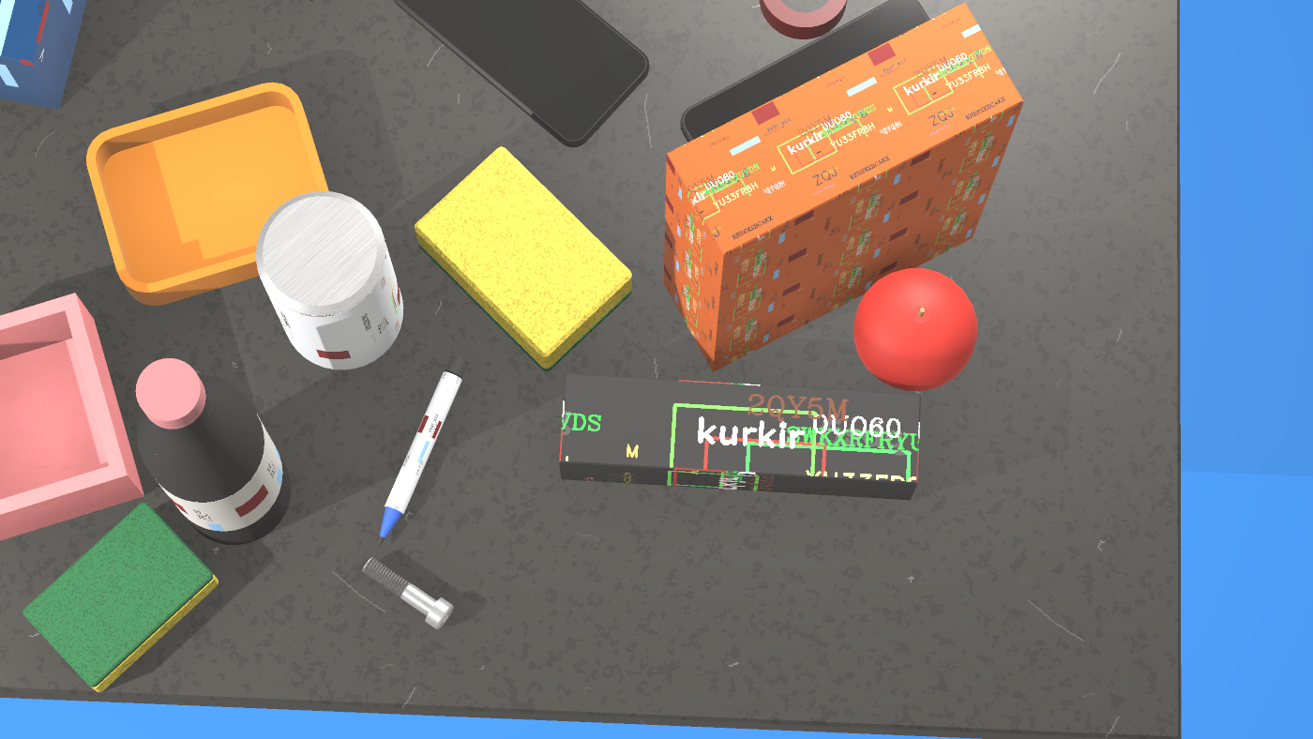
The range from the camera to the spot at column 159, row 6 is 1.65 metres.
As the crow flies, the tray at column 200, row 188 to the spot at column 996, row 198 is 0.44 metres.
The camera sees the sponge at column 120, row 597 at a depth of 1.54 metres.
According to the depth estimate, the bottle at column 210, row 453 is 1.41 metres from the camera.
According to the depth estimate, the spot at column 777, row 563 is 1.57 metres from the camera.
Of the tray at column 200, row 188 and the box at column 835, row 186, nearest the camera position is the box.
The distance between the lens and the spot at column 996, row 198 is 1.62 metres.
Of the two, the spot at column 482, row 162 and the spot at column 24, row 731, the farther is the spot at column 24, row 731.
